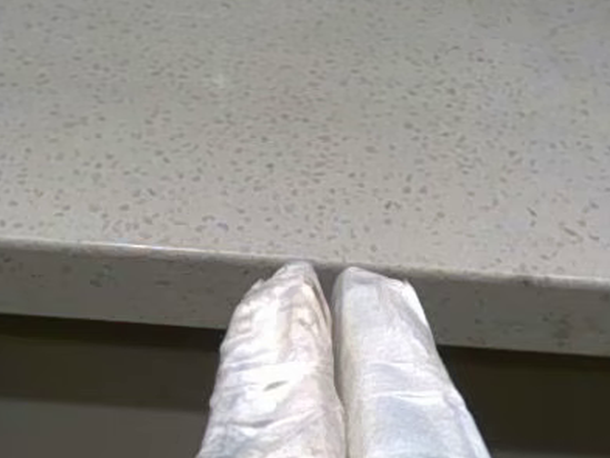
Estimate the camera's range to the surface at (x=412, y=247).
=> approximately 363 mm
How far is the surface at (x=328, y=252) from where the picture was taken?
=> approximately 358 mm
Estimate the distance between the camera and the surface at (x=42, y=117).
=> approximately 394 mm
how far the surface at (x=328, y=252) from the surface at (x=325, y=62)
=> approximately 110 mm
